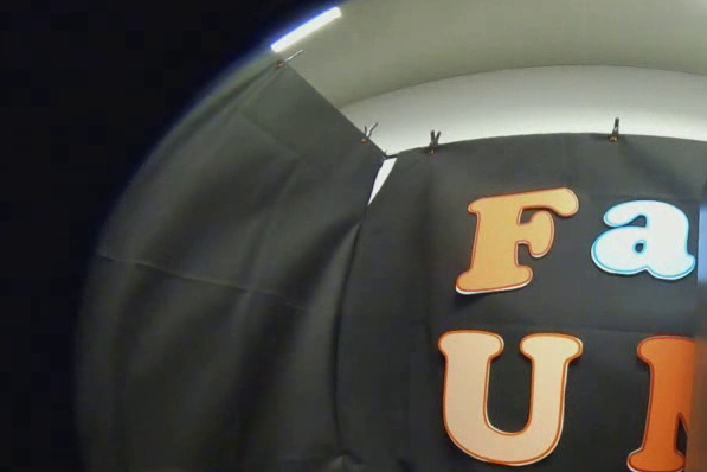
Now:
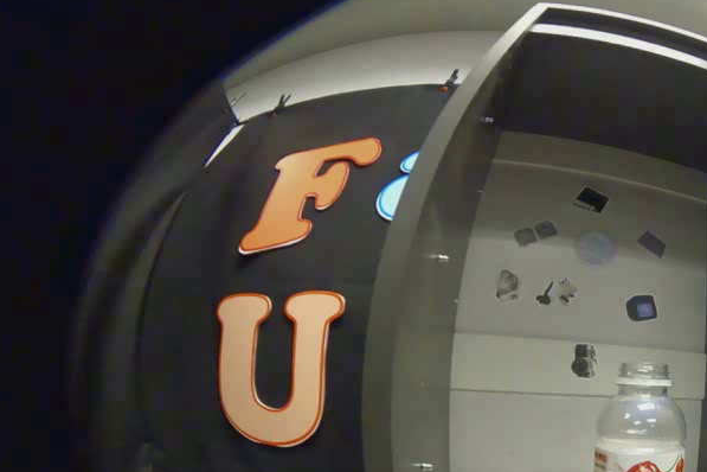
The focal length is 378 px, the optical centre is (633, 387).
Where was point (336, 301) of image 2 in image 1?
[574, 344]
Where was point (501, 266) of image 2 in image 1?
out of view
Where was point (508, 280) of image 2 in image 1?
out of view
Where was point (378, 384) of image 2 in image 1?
out of view
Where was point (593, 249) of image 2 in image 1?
out of view
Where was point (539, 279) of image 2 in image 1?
out of view
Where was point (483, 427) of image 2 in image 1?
out of view
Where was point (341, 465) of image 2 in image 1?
out of view
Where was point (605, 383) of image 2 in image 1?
out of view
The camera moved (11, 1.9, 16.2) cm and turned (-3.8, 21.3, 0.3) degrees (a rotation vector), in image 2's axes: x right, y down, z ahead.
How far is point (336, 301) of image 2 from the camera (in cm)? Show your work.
Match in image 1: (574, 344)
Lens distortion: too large to triangulate
Depth ≈ 46.4 cm
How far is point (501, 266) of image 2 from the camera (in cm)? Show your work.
Match in image 1: out of view, so can't triangulate
Depth ≈ 44.0 cm
